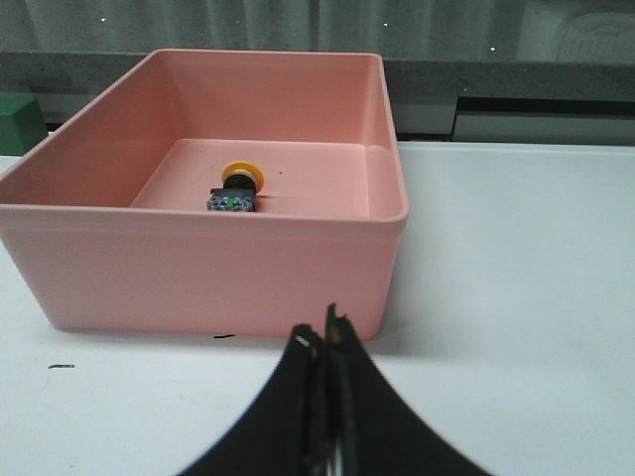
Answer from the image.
sensor-to-button at 236,189 distance:
41.4 cm
point 177,413 z distance from camera:
27.7 cm
point 81,244 range from camera:
27.5 cm
deeper object, point 396,155 vs point 438,443:
Point 396,155
viewer distance to point 57,443:
26.1 cm
sensor-to-point 529,77 distance:
52.9 cm
